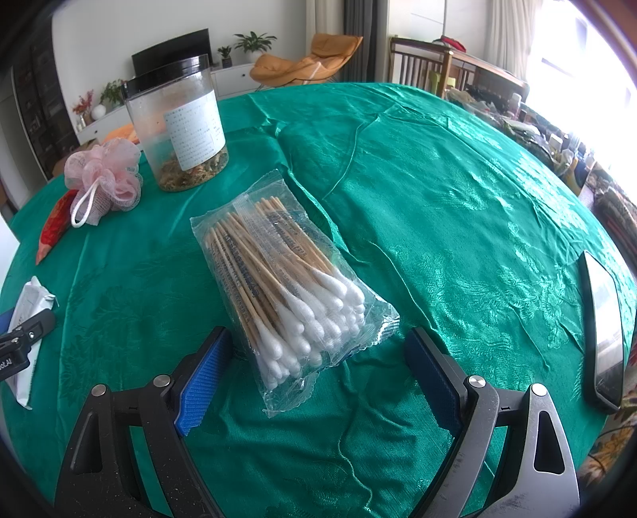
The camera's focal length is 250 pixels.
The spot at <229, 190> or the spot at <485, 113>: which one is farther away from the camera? The spot at <485, 113>.
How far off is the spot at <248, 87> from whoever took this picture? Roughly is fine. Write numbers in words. Seventy-nine inches.
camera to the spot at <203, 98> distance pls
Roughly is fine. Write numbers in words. Six inches.
